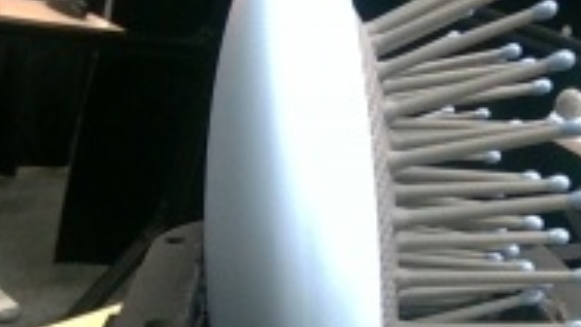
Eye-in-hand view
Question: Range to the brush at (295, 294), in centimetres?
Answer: approx. 7 centimetres

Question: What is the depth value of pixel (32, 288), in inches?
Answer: approx. 69 inches

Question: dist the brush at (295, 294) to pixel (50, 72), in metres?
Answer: approx. 2.33 metres

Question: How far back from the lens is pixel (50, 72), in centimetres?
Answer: approx. 224 centimetres

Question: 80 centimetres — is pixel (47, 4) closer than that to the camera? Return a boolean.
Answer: false

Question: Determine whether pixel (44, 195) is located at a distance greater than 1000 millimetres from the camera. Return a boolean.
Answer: true

